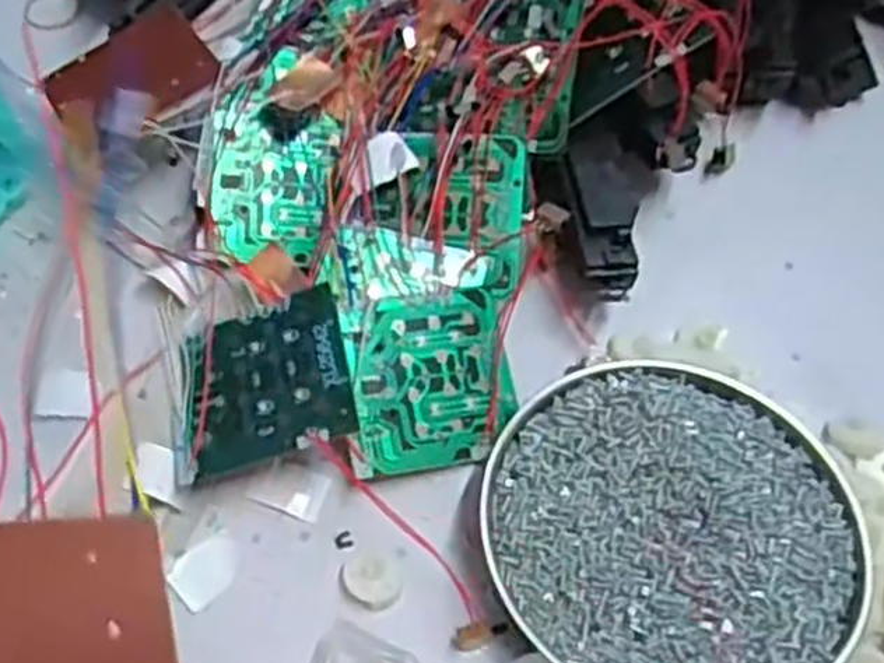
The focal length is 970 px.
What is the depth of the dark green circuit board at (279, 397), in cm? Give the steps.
Endpoints: (183, 415), (346, 356)
Real size ≈ 6.9 cm
Size in pixels = √((346 - 183)² + (415 - 356)²) = 173 px
Distance from the camera = focal length × real size / size in pixels = 970 × 6.9 / 173 = 38.7 cm
